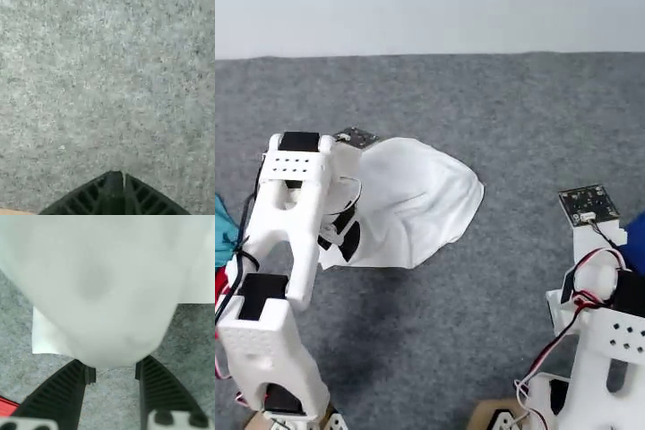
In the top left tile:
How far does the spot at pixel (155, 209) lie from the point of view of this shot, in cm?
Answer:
11.3 cm.
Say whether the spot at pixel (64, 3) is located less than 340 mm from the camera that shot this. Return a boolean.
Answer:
True
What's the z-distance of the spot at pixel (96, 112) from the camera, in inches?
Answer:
8.2 in.
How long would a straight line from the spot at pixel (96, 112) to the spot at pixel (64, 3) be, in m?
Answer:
0.056 m.
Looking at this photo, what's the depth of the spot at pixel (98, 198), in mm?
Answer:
121 mm.
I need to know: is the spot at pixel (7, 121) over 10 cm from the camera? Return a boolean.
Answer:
True
